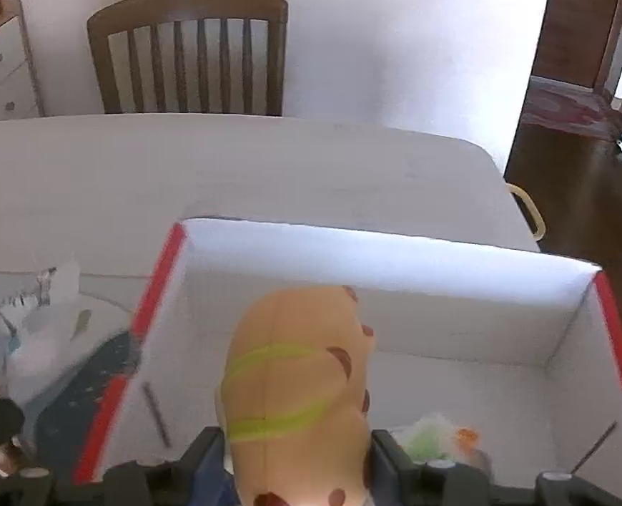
Q: What's the distance to pixel (x=577, y=200) from the camera position?
Options: 99cm | 50cm | 25cm | 197cm
A: 197cm
Q: is pixel (x=570, y=69) further away than 200cm from cam
Options: No | Yes
A: Yes
Q: I'm trying to figure out if pixel (x=290, y=16) or pixel (x=572, y=363) is closer to the camera. Which?
Options: pixel (x=290, y=16) | pixel (x=572, y=363)
A: pixel (x=572, y=363)
Q: So how far away from us is pixel (x=80, y=32) in this picture?
Options: 121cm | 375cm | 213cm
A: 121cm
Q: Please compare pixel (x=467, y=161) and pixel (x=67, y=278) and say which is nearer to the camera.
Options: pixel (x=467, y=161) | pixel (x=67, y=278)
A: pixel (x=67, y=278)
Q: Using depth, how far is pixel (x=80, y=32) from pixel (x=570, y=69)?
Options: 165cm | 269cm
A: 269cm
